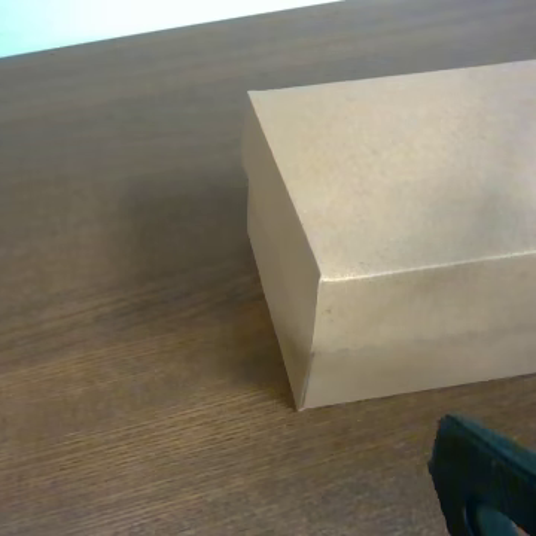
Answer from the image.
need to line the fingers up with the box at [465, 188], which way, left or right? Right.
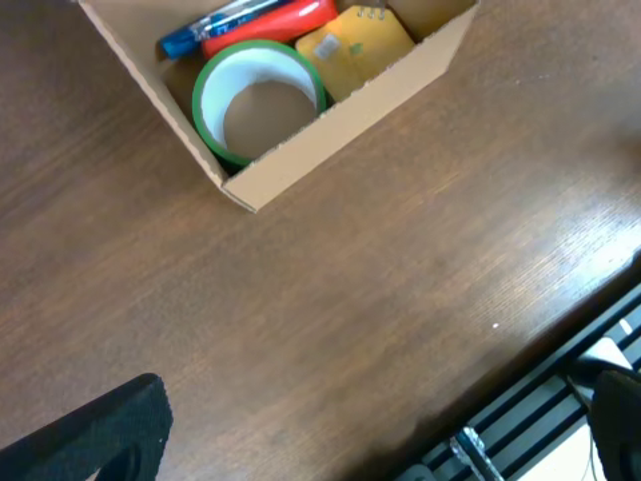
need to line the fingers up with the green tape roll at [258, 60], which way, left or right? Left.
